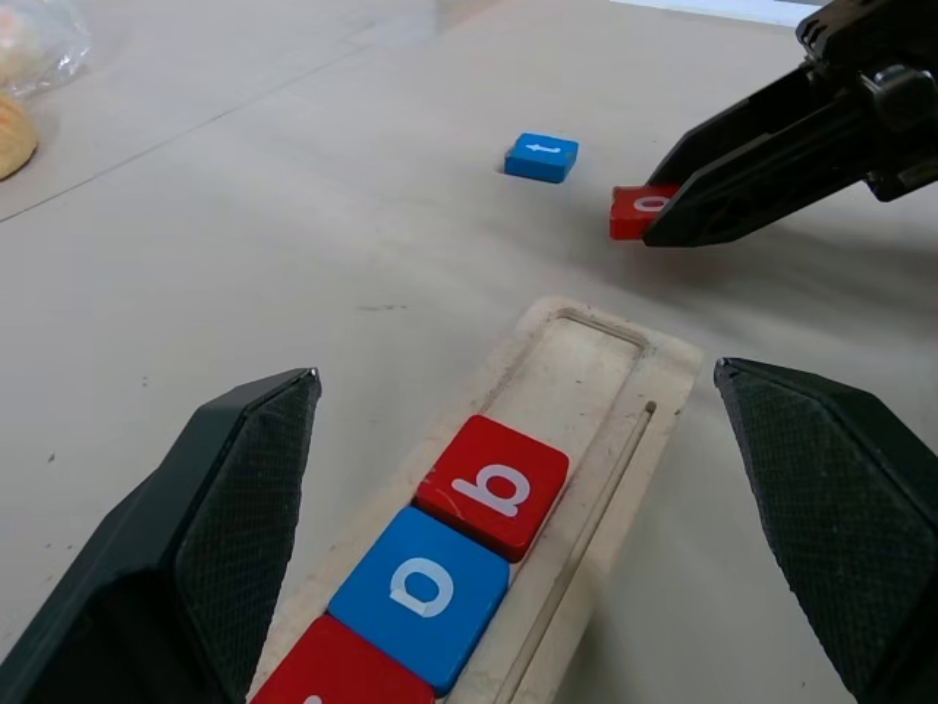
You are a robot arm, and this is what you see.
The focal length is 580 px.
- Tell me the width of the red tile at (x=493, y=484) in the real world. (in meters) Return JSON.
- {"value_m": 0.031}
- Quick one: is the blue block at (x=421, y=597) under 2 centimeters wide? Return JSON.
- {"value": false}
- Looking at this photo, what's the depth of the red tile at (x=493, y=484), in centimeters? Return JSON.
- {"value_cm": 14.7}
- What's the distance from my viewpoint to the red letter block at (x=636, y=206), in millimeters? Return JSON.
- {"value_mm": 224}
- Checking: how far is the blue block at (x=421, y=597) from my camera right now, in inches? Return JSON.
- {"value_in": 4.9}
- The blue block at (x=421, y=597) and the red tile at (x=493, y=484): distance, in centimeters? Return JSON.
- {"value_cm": 3.4}
